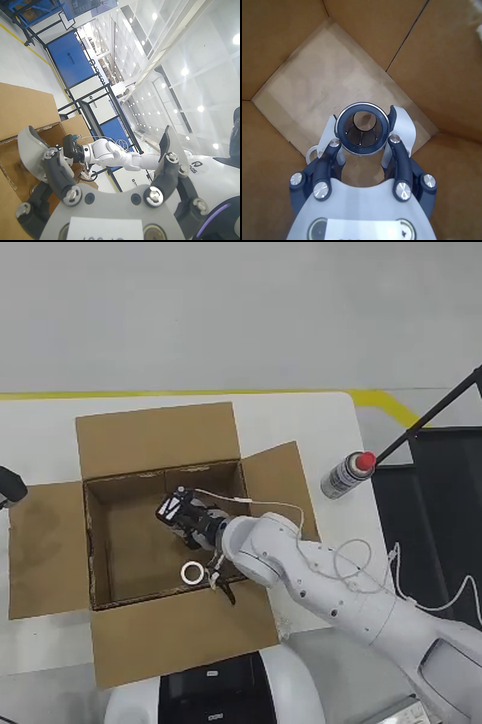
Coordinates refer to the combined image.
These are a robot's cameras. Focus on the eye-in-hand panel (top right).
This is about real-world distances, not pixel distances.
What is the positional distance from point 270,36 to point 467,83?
24.4 centimetres

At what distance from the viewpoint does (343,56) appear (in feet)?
0.611

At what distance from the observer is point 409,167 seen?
0.071 meters

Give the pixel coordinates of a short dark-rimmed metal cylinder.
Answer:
[362, 128]

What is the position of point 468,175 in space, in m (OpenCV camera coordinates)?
(0.109, 0.057, 0.101)

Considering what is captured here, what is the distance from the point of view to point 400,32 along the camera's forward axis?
0.104 m

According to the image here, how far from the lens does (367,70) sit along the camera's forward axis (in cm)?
18.8

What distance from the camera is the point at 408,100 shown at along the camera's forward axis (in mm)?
190

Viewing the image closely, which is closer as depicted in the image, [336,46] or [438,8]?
[438,8]

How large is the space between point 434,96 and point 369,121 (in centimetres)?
10.9

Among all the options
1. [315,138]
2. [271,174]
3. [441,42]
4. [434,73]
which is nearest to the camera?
[441,42]

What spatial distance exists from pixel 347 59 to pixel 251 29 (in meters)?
0.128

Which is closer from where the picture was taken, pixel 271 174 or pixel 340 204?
pixel 340 204

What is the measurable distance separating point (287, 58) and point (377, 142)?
217 mm

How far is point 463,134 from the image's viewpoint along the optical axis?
138 mm

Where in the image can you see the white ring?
[312, 155]

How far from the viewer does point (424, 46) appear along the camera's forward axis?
0.096m

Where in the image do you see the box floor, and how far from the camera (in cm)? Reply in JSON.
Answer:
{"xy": [327, 79], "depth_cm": 19.2}

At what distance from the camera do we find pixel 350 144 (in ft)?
0.341

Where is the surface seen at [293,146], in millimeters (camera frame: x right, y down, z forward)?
(-125, 48, 197)
